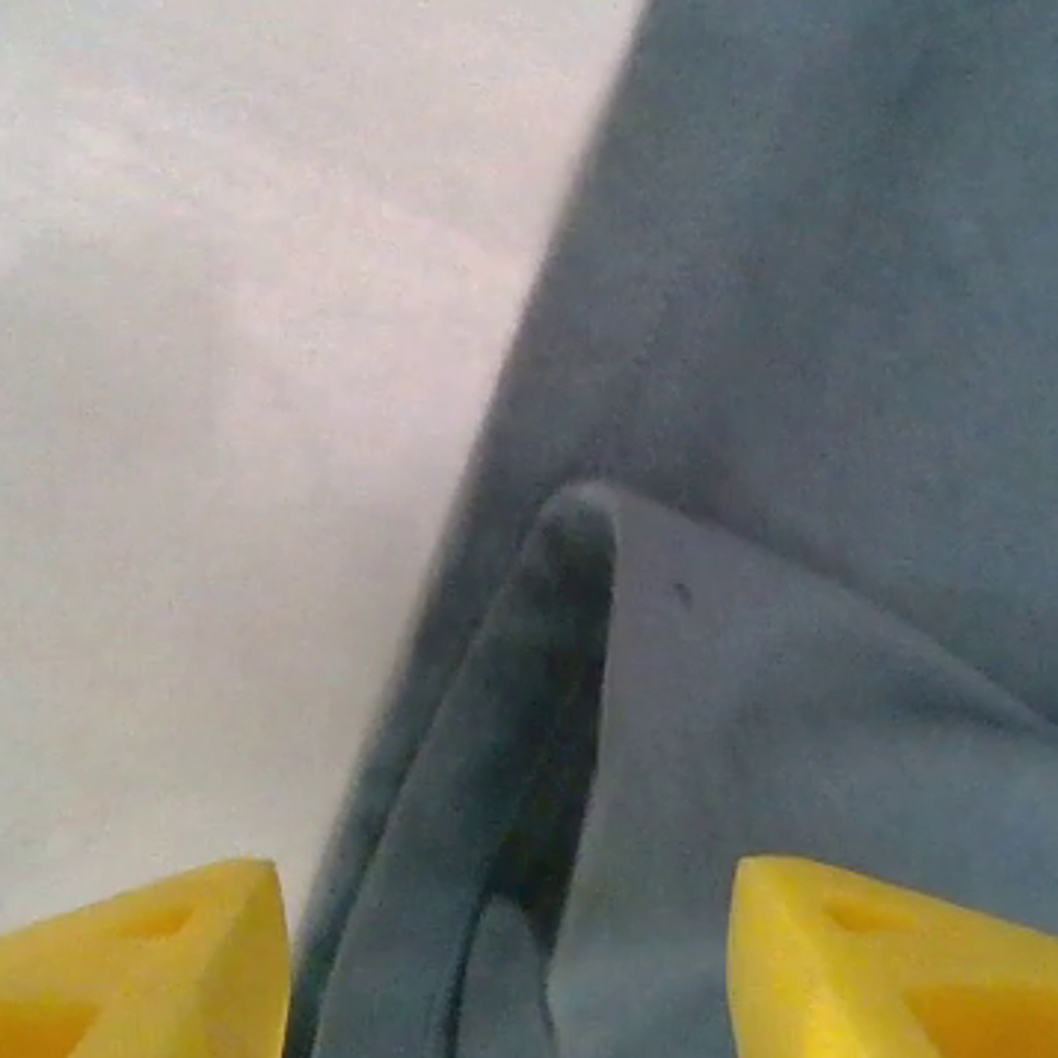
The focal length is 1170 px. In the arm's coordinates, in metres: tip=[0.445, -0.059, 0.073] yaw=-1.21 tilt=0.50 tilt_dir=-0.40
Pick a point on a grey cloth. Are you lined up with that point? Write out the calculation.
Grey cloth: at (979, 324)
Spot straight below the gripper: (355, 730)
Error right in the picture ≈ 0.091 m
Error up in the picture ≈ 0.049 m
Picture right, in the arm's axes = (cos(yaw), sin(yaw)) = (cos(-1.21), sin(-1.21)) = (0.353, -0.936)
Picture up, in the arm's axes = (-sin(yaw), cos(yaw)) = (0.936, 0.353)
Move = error right × picture right + error up × picture up = 0.091 × (0.353, -0.936) + 0.049 × (0.936, 0.353) = (0.078, -0.068) m
New position = tip + move = (0.445, -0.059) + (0.078, -0.068) = (0.523, -0.127) m
Distance to move = √(0.078² + (-0.068)²) = 0.103 m
Lined up (within 0.02 m)? 0.103 ≥ 0.02, so no
